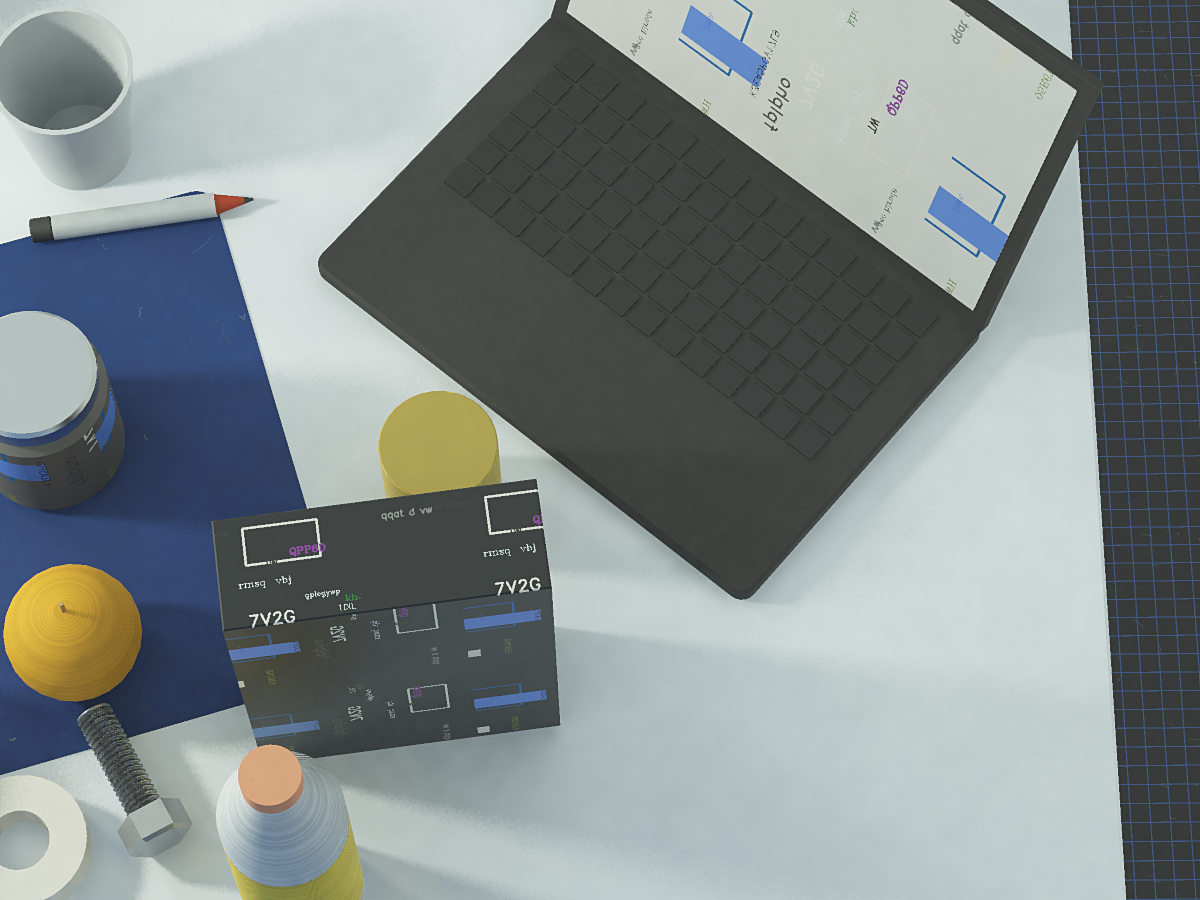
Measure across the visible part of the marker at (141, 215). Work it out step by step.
Physical size: about 12.5 cm
Opposite edges: (30, 231), (253, 199)
Size in the image = sqrt((253 - 30)^2 + (231 - 199)^2) = 225 px
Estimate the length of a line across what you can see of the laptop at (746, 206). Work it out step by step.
Physical size: about 31.0 cm
Opposite edges: (530, 38), (953, 367)
Size in the image = sqrt((953 - 530)^2 + (367 - 38)^2) = 536 px
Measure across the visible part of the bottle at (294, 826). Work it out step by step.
Physical size: about 6.2 cm
Opposite edges: (222, 844), (348, 814)
Size in the image = sqrt((348 - 222)^2 + (844 - 814)^2) = 130 px
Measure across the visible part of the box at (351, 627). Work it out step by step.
Physical size: about 15.7 cm
Opposite edges: (227, 644), (552, 601)
Size in the image = sqrt((552 - 227)^2 + (644 - 601)^2) = 328 px
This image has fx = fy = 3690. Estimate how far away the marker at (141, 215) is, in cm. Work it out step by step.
Distance from the camera = focal length * physical size / size in the image = 3690 * 12.5 / 225 = 205.0 cm
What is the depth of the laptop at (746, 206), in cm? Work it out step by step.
Distance from the camera = focal length * physical size / size in the image = 3690 * 31.0 / 536 = 213.4 cm
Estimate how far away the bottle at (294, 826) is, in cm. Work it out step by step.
Distance from the camera = focal length * physical size / size in the image = 3690 * 6.2 / 130 = 176.0 cm
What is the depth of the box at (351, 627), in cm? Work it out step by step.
Distance from the camera = focal length * physical size / size in the image = 3690 * 15.7 / 328 = 176.6 cm
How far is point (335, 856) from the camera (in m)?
1.794
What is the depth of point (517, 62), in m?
2.090
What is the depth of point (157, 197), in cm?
207.2
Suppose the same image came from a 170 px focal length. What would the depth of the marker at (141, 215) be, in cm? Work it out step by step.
Distance from the camera = focal length * physical size / size in the image = 170 * 12.5 / 225 = 9.4 cm
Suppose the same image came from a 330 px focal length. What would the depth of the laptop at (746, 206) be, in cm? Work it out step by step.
Distance from the camera = focal length * physical size / size in the image = 330 * 31.0 / 536 = 19.1 cm
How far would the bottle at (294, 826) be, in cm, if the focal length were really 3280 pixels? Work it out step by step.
Distance from the camera = focal length * physical size / size in the image = 3280 * 6.2 / 130 = 156.4 cm
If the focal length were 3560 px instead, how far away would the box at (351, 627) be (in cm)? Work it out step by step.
Distance from the camera = focal length * physical size / size in the image = 3560 * 15.7 / 328 = 170.4 cm
